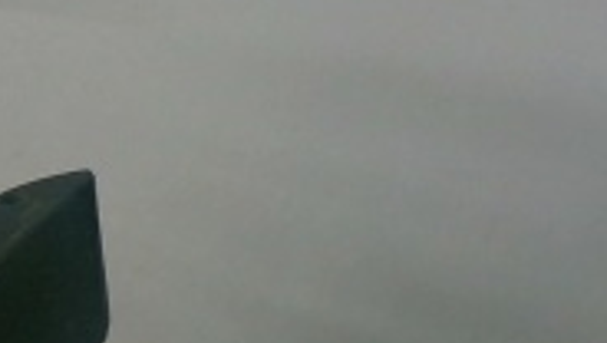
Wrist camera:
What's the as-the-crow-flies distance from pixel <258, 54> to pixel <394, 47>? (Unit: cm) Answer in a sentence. The real-world distance between pixel <258, 54> and pixel <394, 47> is approximately 3.3 centimeters.
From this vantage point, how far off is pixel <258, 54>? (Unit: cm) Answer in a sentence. Pixel <258, 54> is at a depth of 17.5 centimeters.
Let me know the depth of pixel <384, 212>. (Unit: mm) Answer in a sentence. The camera is separated from pixel <384, 212> by 148 millimeters.
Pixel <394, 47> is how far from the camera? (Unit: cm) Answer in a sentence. Measured from the camera, pixel <394, 47> is 16.6 centimeters away.
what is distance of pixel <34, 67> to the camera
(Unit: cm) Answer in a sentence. In this image, the depth of pixel <34, 67> is roughly 19.2 centimeters.
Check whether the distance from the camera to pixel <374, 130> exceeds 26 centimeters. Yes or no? no
